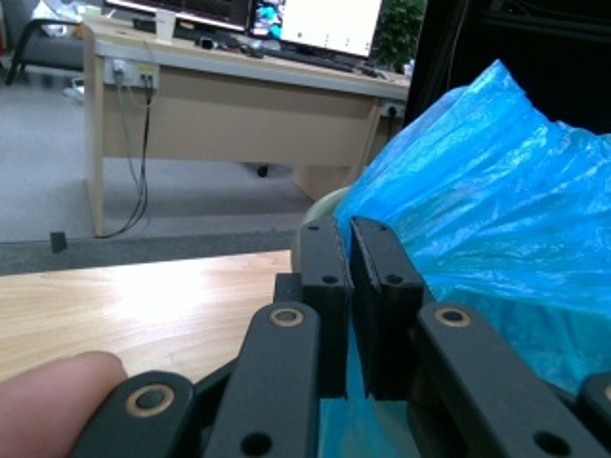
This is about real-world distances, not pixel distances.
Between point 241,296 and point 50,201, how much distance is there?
5.513 feet

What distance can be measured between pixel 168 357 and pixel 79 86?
11.778ft

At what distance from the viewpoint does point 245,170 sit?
8.572ft

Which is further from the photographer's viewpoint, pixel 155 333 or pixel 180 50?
pixel 180 50

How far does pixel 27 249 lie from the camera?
1.451m

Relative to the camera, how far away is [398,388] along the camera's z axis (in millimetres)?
85

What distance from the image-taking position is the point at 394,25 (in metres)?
4.793

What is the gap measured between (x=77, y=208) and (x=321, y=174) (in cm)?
123.3

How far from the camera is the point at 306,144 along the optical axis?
1853 millimetres

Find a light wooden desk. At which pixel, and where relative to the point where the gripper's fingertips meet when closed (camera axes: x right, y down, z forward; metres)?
[218, 105], offset (-0.341, -0.476, 1.462)

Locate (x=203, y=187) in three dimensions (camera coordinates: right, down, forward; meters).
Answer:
(-0.551, -0.222, 2.237)

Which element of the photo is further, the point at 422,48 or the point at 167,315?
the point at 422,48

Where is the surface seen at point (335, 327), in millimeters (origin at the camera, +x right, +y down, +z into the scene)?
(6, 20, 83)

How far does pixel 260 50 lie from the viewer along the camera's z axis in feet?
5.758

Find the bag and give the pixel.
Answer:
(550, 208)

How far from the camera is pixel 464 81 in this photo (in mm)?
1438

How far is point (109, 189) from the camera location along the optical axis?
1.975 meters

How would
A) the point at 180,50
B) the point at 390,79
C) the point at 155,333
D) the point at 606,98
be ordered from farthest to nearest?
the point at 390,79, the point at 180,50, the point at 606,98, the point at 155,333

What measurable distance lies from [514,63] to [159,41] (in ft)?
3.874
